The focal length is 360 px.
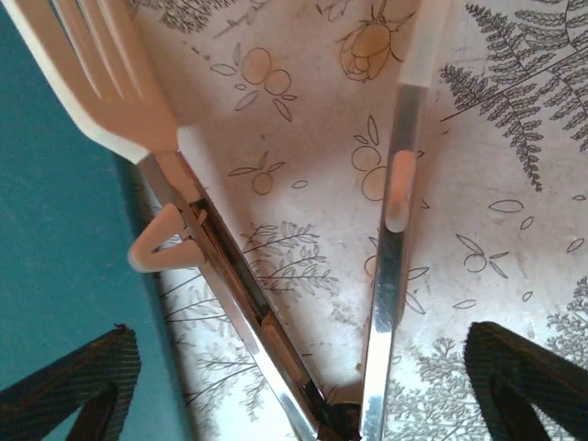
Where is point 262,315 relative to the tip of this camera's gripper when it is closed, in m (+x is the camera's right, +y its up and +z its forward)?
(-0.014, -0.001, 0.034)

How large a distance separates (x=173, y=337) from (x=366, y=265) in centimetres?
9.0

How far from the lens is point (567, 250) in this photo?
0.111m

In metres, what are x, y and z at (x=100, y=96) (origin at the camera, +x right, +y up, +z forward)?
(-0.058, 0.038, 0.106)

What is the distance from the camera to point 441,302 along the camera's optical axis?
0.407 feet

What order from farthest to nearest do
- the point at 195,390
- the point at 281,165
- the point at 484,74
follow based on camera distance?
the point at 195,390 > the point at 281,165 > the point at 484,74

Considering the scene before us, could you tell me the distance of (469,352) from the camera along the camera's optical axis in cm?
9.7

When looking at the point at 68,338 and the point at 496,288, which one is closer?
the point at 496,288

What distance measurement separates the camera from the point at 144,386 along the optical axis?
6.24 inches

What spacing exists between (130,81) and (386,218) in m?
0.095

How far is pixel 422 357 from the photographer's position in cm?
12.9

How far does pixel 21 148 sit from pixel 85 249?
5.3 centimetres

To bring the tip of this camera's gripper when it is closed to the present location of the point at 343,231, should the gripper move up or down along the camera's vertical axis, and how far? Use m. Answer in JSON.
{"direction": "up", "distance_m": 0.029}

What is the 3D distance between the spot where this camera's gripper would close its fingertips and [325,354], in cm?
4.7

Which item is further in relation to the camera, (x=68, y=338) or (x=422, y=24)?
(x=68, y=338)

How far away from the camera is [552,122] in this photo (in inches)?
4.21

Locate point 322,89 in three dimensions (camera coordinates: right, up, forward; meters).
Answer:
(0.009, 0.046, 0.123)

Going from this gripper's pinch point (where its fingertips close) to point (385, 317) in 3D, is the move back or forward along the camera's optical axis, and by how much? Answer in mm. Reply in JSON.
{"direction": "forward", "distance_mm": 27}

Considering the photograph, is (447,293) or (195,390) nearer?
(447,293)

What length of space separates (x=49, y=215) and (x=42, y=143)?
0.031 meters

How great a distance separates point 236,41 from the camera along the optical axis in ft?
0.422

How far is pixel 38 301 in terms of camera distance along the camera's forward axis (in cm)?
16.6

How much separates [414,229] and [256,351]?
0.069 m

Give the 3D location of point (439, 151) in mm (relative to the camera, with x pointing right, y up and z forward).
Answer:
(47, 24, 116)

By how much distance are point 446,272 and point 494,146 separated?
4.4 cm

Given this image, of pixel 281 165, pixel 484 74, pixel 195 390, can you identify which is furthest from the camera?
pixel 195 390

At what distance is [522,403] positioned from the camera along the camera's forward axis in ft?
0.266
